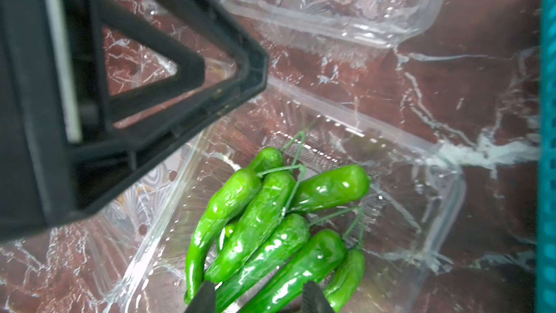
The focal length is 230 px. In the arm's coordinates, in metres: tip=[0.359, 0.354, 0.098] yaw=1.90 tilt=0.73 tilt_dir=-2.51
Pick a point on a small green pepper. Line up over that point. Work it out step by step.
Small green pepper: pixel (339, 186)
Where the gripper would land: (282, 265)
Offset right in the picture ≈ 0.040 m
Offset up in the picture ≈ 0.048 m
Picture right, in the arm's axes = (cos(yaw), sin(yaw)) = (cos(1.90), sin(1.90)) = (-0.323, 0.946)
Picture up, in the arm's axes = (-sin(yaw), cos(yaw)) = (-0.946, -0.323)
Move = offset right · picture right + offset up · picture up = 0.040 · (-0.323, 0.946) + 0.048 · (-0.946, -0.323) = (-0.058, 0.022) m
New position = tip + move = (0.359, 0.354) + (-0.058, 0.022) = (0.301, 0.376) m
Distance to move = √((-0.058)² + 0.022²) = 0.062 m
Lined up already (within 0.02 m)? 0.062 ≥ 0.02, so no
